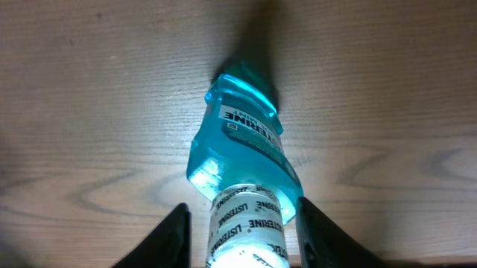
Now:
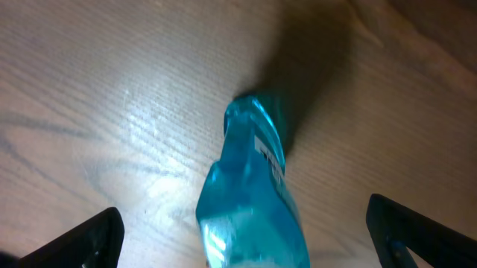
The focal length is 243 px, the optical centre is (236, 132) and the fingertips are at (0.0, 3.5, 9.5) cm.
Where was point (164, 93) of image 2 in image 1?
[159, 114]
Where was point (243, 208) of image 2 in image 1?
[208, 155]
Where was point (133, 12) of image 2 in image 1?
[101, 74]
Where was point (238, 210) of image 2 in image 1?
[207, 158]
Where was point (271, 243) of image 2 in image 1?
[238, 170]
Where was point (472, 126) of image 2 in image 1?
out of view
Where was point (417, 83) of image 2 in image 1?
out of view
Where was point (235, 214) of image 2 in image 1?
[206, 160]
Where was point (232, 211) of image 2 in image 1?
[204, 160]
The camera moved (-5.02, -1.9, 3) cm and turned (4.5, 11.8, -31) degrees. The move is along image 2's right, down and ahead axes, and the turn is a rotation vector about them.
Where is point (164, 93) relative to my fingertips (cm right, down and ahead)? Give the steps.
In image 1: (159, 114)
Lens distortion: small
Without the rotation = (159, 114) rotated by (-4.5, -11.8, 31) degrees = (120, 78)
Shift in x = 120 − 164 = -44 px
Pixels from centre = 120 − 236 = -116 px
Depth = (focal length × move right − pixels from centre × move ahead) ÷ shift = (243 × (-5.02) − (-116) × 3) ÷ (-44) = (-1219.86 − (-348)) ÷ (-44) = -871.86 ÷ (-44) = 19.8 cm
Right of the camera = (x − centre x) × depth ÷ focal length = (164 − 236) × 19.8 ÷ 243 = -5.9 cm
Down from the camera = (y − centre y) × depth ÷ focal length = (93 − 132) × 19.8 ÷ 243 = -3.2 cm
Offset = (right, down, depth) − fingertips = (-5.9, -3.2, 19.8) − (0.0, 3.5, 9.5) = (-5.9, -6.7, 10.3) cm
Would the fingertips close on that exact spot? no
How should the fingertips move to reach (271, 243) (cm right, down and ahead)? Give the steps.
In image 1: (238, 170)
Lens distortion: small
Without the rotation = (238, 170) rotated by (-4.5, -11.8, 31) degrees = (163, 172)
Shift in x = 163 − 271 = -108 px
Pixels from centre = 163 − 236 = -73 px
Depth = (focal length × move right − pixels from centre × move ahead) ÷ shift = (243 × (-5.02) − (-73) × 3) ÷ (-108) = (-1219.86 − (-219)) ÷ (-108) = -1000.86 ÷ (-108) = 9.3 cm
Right of the camera = (x − centre x) × depth ÷ focal length = (271 − 236) × 9.3 ÷ 243 = 1.3 cm
Down from the camera = (y − centre y) × depth ÷ focal length = (243 − 132) × 9.3 ÷ 243 = 4.2 cm
Offset = (right, down, depth) − fingertips = (1.3, 4.2, 9.3) − (0.0, 3.5, 9.5) = (1.3, 0.7, -0.2) cm
Would the fingertips close on that exact spot? yes
